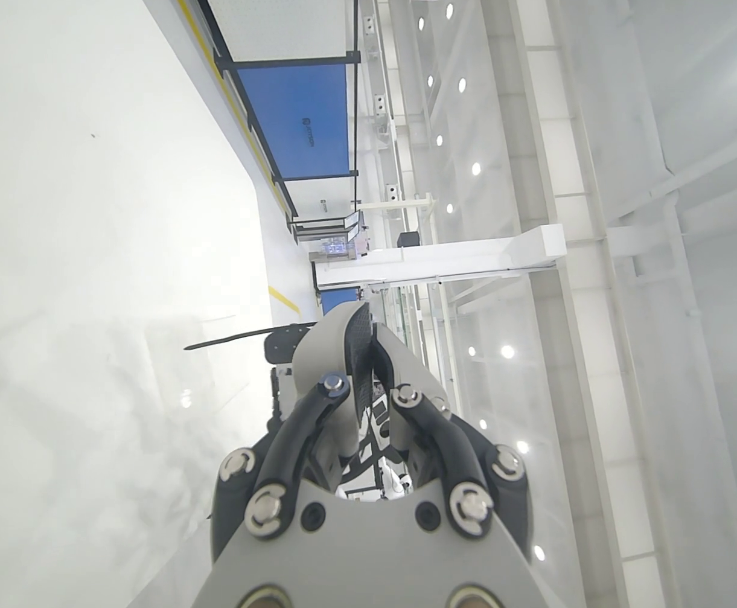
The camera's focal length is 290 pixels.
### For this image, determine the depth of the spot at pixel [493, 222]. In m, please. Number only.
4.525

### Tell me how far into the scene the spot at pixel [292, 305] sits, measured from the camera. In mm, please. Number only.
3181

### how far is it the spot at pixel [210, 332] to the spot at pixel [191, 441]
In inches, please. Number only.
5.3

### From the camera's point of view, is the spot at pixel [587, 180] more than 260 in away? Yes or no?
No.

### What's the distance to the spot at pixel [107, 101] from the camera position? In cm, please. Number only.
24.6

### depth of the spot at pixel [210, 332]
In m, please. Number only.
0.361

